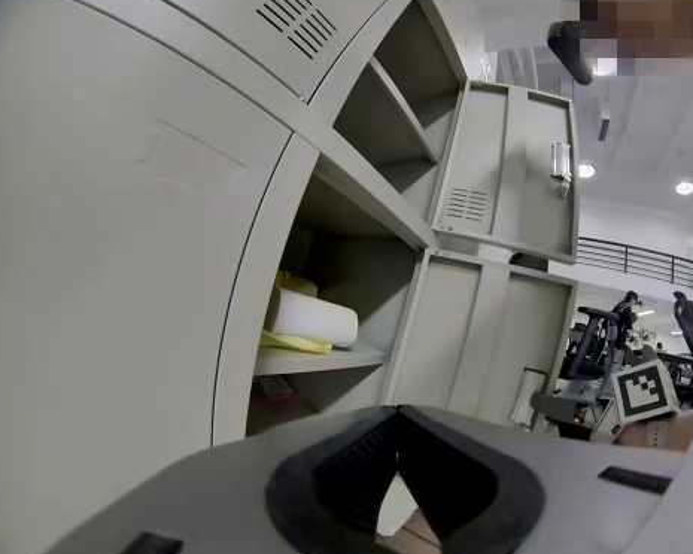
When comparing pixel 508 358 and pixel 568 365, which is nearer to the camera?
pixel 508 358

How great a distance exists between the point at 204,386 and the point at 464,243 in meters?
0.458

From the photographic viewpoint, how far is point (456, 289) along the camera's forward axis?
335 mm

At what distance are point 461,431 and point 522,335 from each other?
0.307m

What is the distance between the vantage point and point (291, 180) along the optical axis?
0.588 feet

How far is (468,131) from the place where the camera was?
38.5 cm

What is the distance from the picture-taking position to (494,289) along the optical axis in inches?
11.83

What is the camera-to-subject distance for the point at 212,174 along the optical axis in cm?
13.9

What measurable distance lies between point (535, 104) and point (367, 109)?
390 millimetres

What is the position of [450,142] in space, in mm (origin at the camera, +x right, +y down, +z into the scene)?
(204, -287, 396)

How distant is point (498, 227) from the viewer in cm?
32.0

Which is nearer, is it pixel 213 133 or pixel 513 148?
pixel 213 133

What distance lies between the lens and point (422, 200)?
0.448 metres

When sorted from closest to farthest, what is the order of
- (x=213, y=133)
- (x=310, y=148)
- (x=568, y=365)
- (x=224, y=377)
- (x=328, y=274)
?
(x=213, y=133)
(x=224, y=377)
(x=310, y=148)
(x=328, y=274)
(x=568, y=365)

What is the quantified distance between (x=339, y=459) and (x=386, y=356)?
1.211ft

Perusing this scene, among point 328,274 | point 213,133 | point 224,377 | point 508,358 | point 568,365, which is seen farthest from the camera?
point 568,365

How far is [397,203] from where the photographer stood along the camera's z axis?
0.915 feet

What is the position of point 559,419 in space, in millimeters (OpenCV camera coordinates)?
(263, 185, 173)

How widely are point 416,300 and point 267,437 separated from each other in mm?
323

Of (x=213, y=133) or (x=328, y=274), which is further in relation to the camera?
(x=328, y=274)

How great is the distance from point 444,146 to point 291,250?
449mm

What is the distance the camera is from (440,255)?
1.144 ft

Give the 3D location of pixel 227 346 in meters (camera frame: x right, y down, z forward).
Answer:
(-0.092, 0.051, 0.163)
